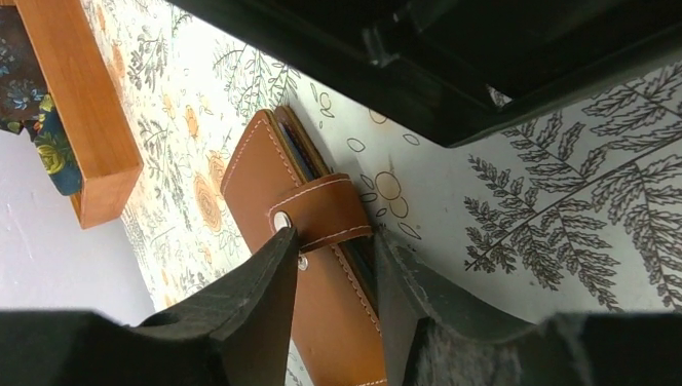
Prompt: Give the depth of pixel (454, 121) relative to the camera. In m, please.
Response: 0.068 m

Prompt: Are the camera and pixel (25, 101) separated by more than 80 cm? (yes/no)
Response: no

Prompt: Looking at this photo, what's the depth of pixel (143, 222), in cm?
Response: 47.5 cm

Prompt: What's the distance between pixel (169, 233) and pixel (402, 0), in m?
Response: 0.378 m

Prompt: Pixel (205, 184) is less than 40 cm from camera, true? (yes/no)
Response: yes

